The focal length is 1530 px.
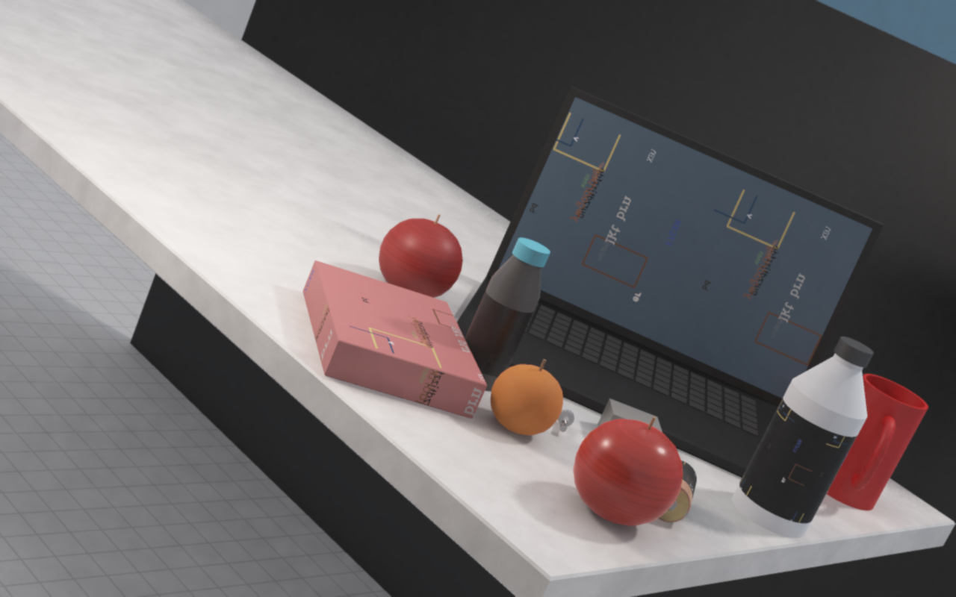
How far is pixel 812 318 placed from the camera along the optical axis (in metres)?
1.60

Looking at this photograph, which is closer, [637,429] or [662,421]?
[637,429]

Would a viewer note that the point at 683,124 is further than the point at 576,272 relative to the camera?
Yes

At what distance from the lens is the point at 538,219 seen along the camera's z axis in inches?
63.71

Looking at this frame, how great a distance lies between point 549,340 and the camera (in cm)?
149.7

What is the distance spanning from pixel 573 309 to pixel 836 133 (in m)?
0.45

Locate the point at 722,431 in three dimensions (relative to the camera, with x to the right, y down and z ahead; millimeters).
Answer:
(233, 127, 1455)

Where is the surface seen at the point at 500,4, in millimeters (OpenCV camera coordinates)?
(32, -424, 2206)

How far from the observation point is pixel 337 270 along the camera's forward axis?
136.7cm

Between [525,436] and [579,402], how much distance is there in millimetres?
137

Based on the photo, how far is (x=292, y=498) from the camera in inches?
96.37

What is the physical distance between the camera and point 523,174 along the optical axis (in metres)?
2.16

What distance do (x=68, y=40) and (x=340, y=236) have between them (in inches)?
20.99

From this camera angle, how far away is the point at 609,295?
161.8 cm

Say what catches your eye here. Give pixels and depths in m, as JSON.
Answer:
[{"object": "box", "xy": [391, 340], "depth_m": 1.256}, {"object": "bolt", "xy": [565, 419], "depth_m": 1.317}]

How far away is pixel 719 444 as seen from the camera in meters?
1.42

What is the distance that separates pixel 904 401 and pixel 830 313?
164 mm

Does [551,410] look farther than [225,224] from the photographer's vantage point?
No
